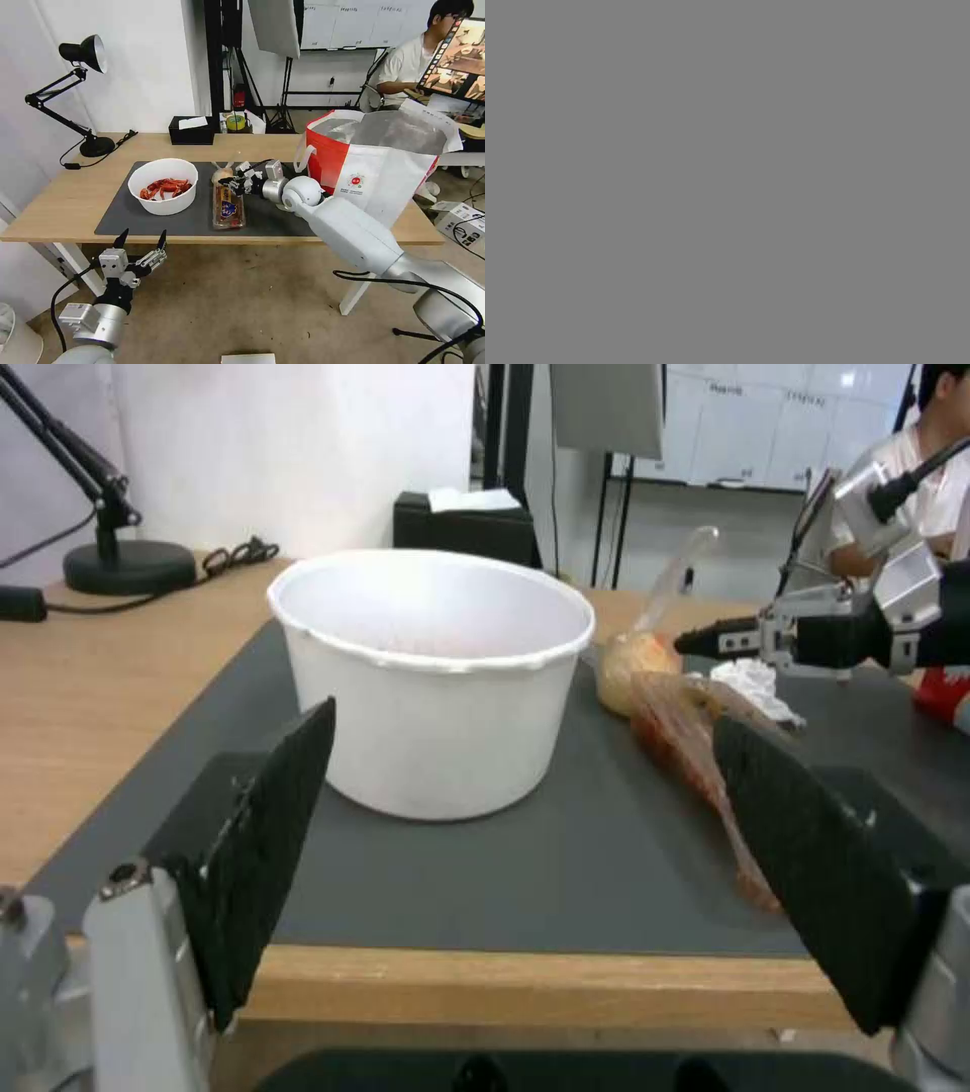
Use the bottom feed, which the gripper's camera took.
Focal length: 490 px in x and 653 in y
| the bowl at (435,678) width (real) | 0.179 metres. |
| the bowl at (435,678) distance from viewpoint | 0.270 metres. |
